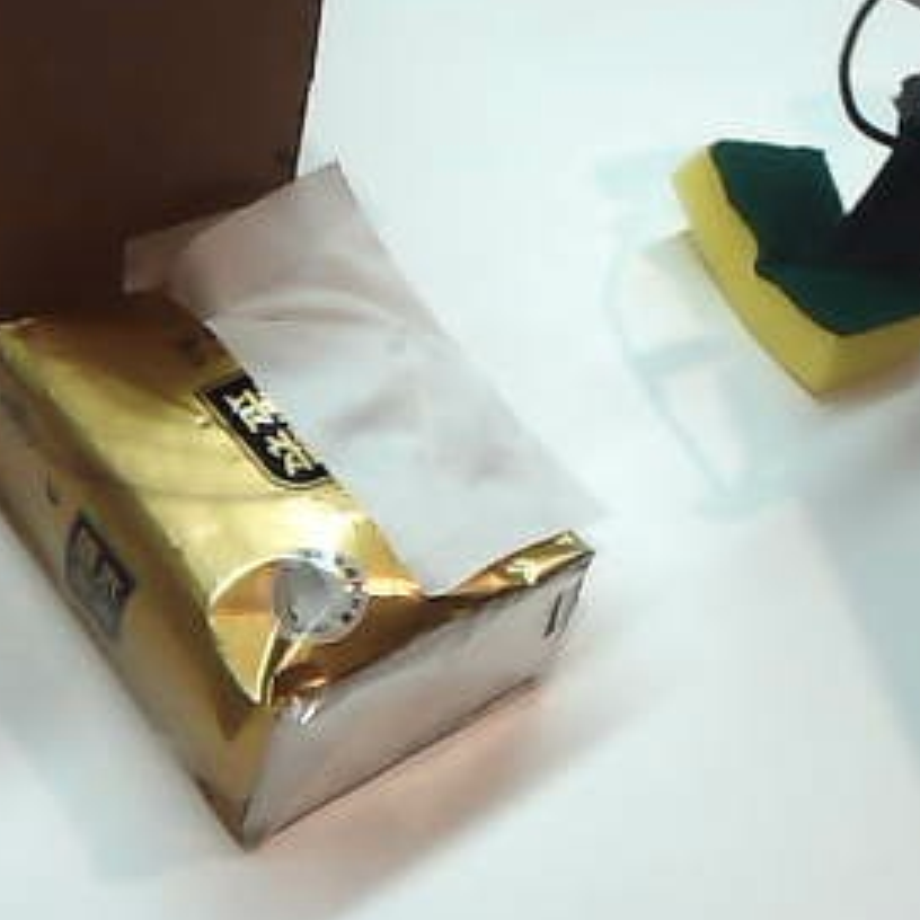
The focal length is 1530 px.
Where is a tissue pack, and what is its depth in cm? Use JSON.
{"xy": [282, 651], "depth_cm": 34.5}
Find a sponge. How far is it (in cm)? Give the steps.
Pixel: (766, 211)
Edges: (697, 156), (900, 359)
Size in the image = sqrt((900 - 697)^2 + (359 - 156)^2) = 287 px
Actual size: about 10.8 cm
Distance from the camera = focal length * actual size / size in the image = 1530 * 10.8 / 287 = 57.6 cm
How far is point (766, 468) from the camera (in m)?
0.52
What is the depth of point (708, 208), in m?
0.58
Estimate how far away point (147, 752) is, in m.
0.38
